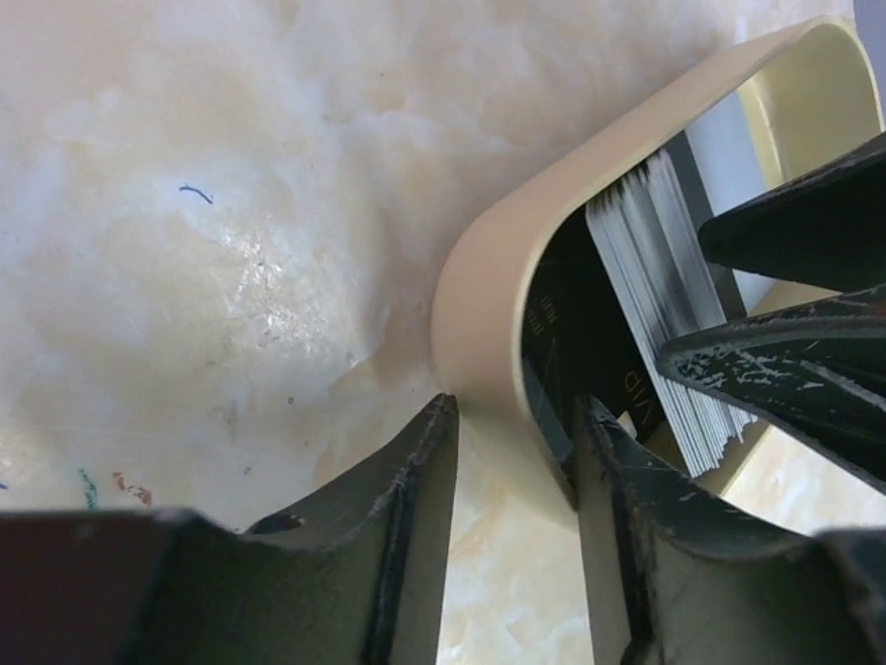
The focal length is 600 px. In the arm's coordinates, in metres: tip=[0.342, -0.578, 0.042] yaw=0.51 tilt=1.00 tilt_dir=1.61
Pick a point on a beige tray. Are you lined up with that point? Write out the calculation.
Beige tray: pixel (799, 76)
Spot straight below the gripper: (463, 399)
Gap right in the image ≈ 0.137 m
Gap up in the image ≈ 0.116 m
Image right, in the arm's axes = (cos(yaw), sin(yaw)) = (cos(0.51), sin(0.51)) = (0.873, 0.488)
Image up, in the arm's axes = (-sin(yaw), cos(yaw)) = (-0.488, 0.873)
Move = gap right × image right + gap up × image up = 0.137 × (0.873, 0.488) + 0.116 × (-0.488, 0.873) = (0.063, 0.168) m
Target = tip + move = (0.342, -0.578) + (0.063, 0.168) = (0.405, -0.410) m
Length of the move = √(0.063² + 0.168²) = 0.179 m
Lined up (within 0.02 m)? 0.179 ≥ 0.02, so no
